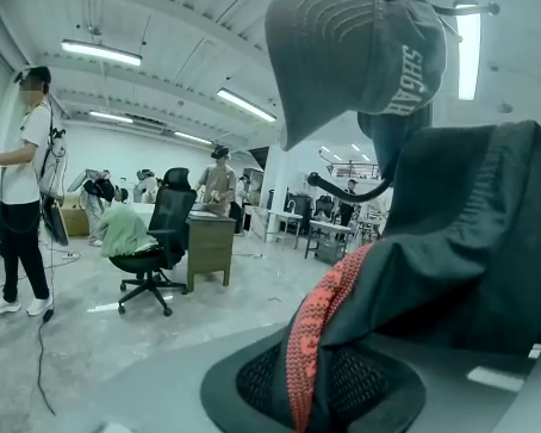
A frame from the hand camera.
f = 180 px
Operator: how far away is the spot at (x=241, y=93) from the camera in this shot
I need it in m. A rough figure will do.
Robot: 3.12
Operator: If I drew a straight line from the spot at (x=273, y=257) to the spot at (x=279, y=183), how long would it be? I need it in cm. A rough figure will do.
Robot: 211
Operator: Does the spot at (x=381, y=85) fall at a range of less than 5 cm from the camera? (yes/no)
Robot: no
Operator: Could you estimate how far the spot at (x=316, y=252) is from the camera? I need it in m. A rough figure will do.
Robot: 3.51
